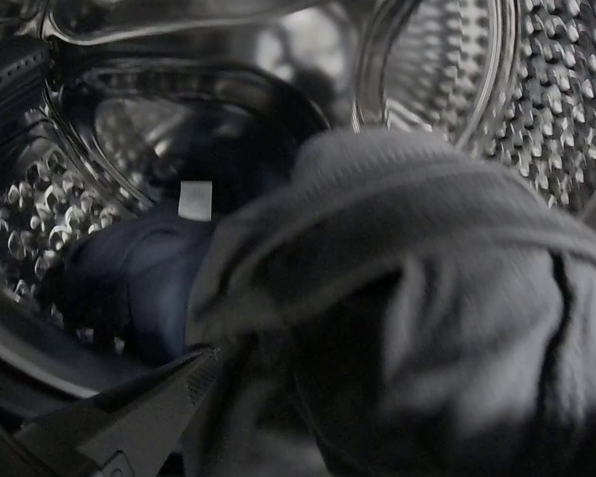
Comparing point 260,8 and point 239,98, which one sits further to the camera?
point 239,98

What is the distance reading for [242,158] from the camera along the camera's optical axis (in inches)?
11.94

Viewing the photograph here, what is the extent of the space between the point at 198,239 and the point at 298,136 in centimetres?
13.6

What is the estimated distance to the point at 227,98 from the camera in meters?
0.212

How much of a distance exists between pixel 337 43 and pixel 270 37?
2.23 inches

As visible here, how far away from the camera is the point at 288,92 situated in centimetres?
20.5

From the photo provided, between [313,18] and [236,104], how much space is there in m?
0.101

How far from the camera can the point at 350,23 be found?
16.6 cm

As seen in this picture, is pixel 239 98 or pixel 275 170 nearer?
pixel 239 98

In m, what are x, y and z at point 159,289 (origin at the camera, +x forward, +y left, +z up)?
(0.142, 0.081, -0.030)

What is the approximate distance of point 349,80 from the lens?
20.1 centimetres

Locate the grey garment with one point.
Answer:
(415, 317)

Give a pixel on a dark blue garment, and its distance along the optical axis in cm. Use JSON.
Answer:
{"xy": [123, 272], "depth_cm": 15.5}

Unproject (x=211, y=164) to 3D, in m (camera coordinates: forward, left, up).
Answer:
(0.292, 0.104, 0.087)

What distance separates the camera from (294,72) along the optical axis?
19.3 cm

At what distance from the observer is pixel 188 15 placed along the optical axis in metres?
0.156

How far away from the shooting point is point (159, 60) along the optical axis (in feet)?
0.597

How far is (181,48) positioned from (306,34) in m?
0.107
